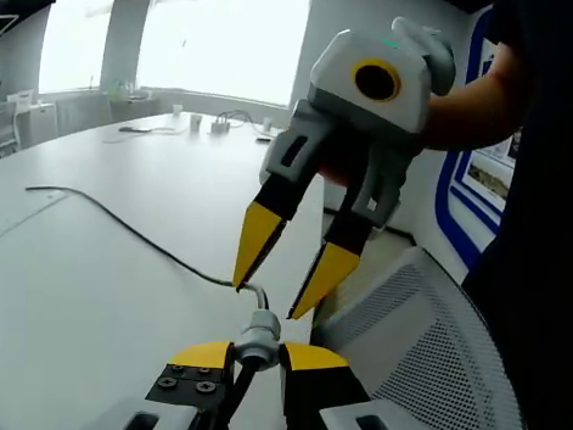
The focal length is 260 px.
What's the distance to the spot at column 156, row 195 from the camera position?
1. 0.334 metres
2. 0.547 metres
2
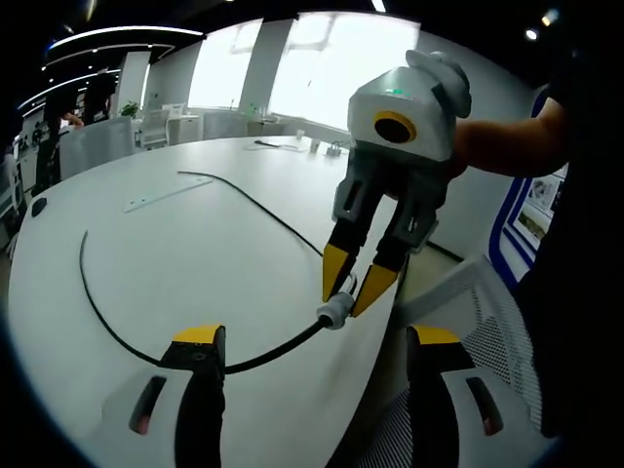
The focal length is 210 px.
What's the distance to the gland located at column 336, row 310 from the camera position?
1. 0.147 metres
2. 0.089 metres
1
